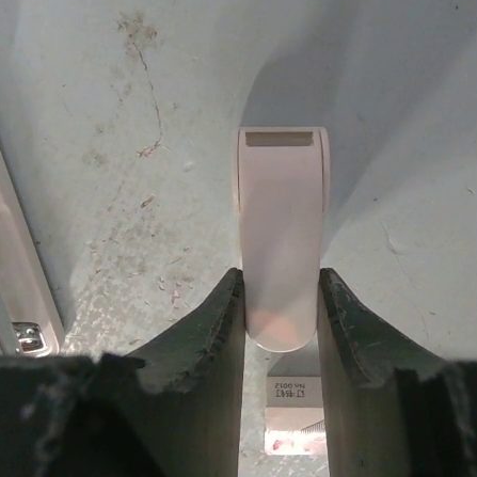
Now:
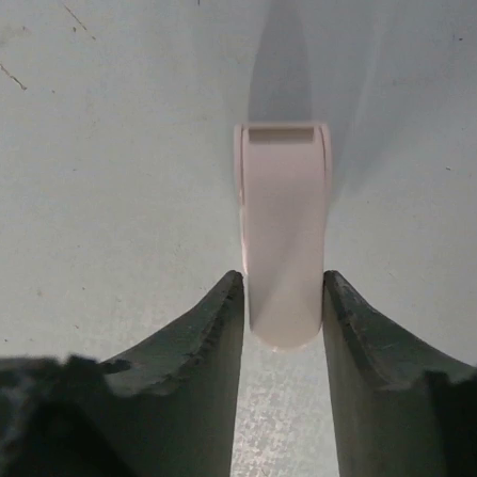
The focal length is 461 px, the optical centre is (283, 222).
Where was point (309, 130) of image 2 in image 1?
moved
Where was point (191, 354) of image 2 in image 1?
on the gripper
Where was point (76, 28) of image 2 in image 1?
out of view
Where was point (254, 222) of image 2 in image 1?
moved
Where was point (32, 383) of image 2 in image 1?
on the gripper
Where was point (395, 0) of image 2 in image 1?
out of view
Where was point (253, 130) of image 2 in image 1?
moved
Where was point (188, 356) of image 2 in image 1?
on the gripper
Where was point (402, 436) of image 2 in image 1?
on the gripper
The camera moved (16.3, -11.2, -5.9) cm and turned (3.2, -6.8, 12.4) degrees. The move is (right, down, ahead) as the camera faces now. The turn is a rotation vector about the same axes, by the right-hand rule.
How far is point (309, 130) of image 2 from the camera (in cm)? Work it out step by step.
In image 1: it moved, so can't triangulate
Depth: about 13.0 cm
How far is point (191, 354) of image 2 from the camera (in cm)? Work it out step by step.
In image 1: it moves with the camera, so can't triangulate
Depth: about 8.0 cm
